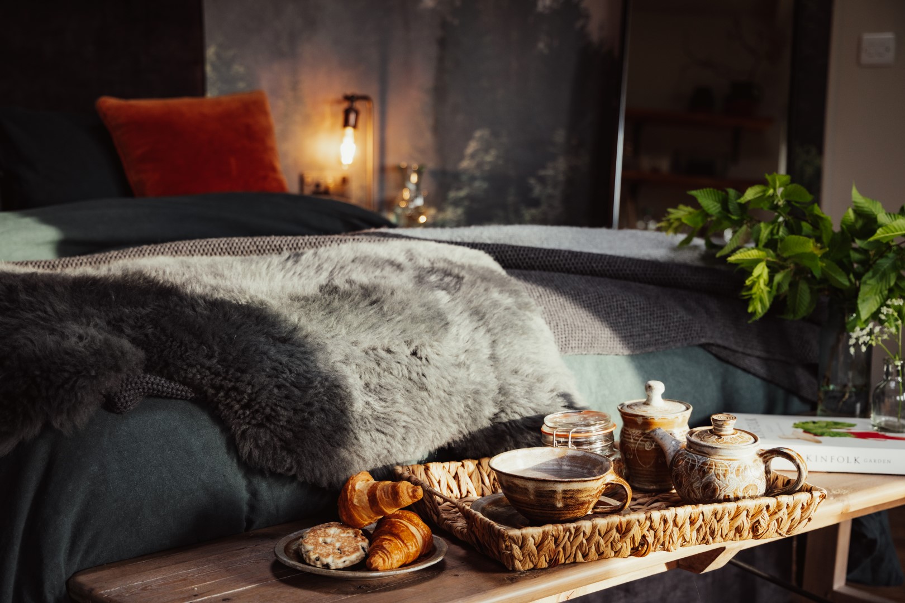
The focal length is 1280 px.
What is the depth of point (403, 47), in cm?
409.2
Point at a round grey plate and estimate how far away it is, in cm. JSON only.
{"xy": [357, 569], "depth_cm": 133.0}
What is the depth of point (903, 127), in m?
3.58
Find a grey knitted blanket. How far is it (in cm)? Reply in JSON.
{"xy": [590, 291], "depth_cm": 192.2}
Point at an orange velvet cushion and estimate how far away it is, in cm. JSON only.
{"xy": [195, 144], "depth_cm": 301.8}
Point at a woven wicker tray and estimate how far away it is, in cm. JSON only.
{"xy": [598, 531], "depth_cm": 137.0}
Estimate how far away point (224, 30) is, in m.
3.70
